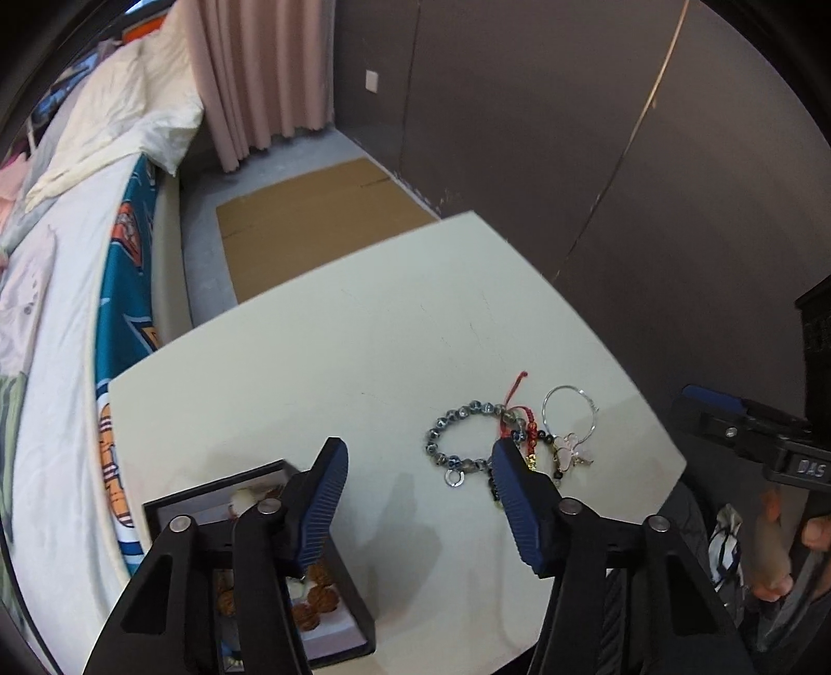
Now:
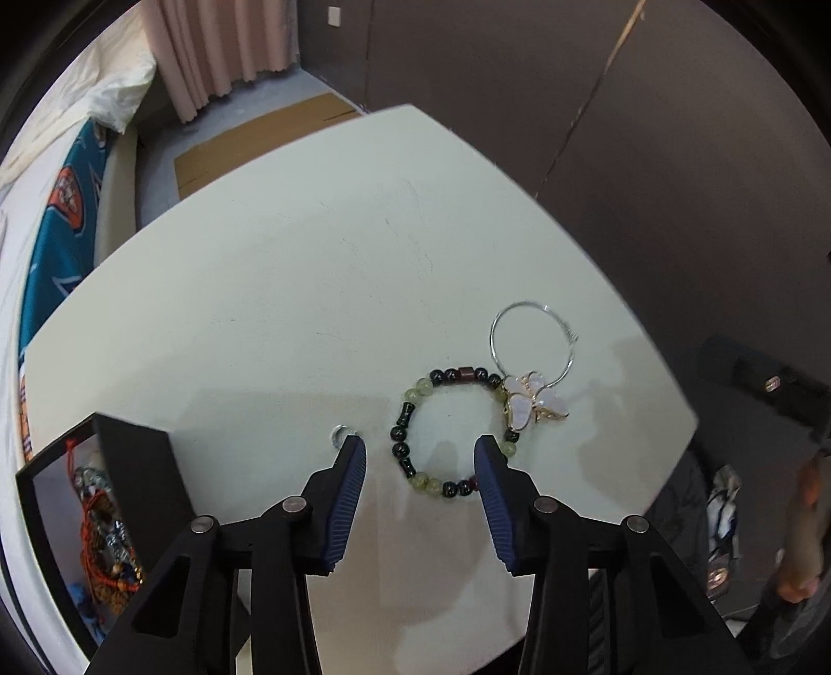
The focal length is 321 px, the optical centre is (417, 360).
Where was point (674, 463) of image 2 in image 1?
[668, 492]
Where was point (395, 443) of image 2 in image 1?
[487, 481]
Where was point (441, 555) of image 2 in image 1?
[515, 554]
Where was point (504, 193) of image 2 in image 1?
[549, 301]
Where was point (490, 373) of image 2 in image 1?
[546, 434]
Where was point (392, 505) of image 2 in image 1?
[485, 522]
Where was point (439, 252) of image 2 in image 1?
[509, 350]
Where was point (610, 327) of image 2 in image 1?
[621, 400]
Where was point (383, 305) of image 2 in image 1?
[475, 389]
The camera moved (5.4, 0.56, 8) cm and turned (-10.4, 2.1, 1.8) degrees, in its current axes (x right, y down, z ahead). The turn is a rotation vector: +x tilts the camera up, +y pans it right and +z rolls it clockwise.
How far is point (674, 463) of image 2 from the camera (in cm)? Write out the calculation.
Match in image 1: (668, 492)
Lens distortion: too large to triangulate
Depth by eye ≈ 15.3 cm
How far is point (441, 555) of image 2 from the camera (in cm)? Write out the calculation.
Match in image 1: (515, 554)
Lens distortion: too large to triangulate
Depth by eye ≈ 13.1 cm
